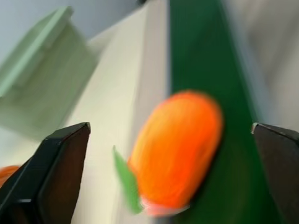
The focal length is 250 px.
Measured point to point, the point at (183, 126) and the toy located at (176, 149) are 1.8 cm apart.
As the crow flies, the point at (177, 190) to the point at (47, 27) is 46.1 cm.
Compared with the point at (57, 190), the point at (177, 190) is farther from the lens by 9.5 cm.
The depth of the point at (61, 41) is 51.0 cm.
